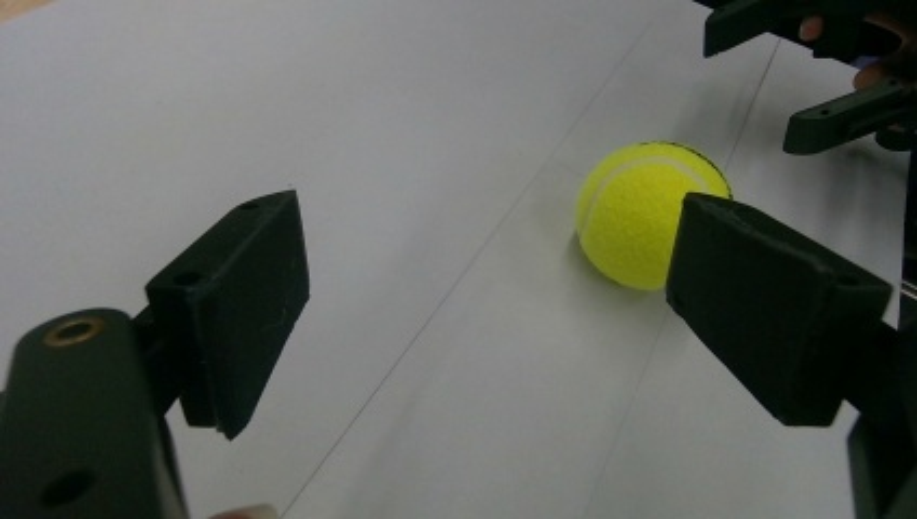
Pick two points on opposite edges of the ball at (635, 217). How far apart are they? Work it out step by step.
Physical size ≈ 6.3 cm
Edges: (597, 268), (687, 148)
Apparent size = √((687 - 597)² + (268 - 148)²) = 150 px
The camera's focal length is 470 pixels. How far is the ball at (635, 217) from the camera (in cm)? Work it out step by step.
Distance from the camera = focal length × physical size / apparent size = 470 × 6.3 / 150 = 19.7 cm
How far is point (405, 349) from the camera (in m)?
0.200
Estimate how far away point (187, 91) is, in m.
0.258
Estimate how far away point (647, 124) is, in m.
0.305
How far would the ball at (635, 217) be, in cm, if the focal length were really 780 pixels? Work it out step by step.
Distance from the camera = focal length × physical size / apparent size = 780 × 6.3 / 150 = 32.8 cm
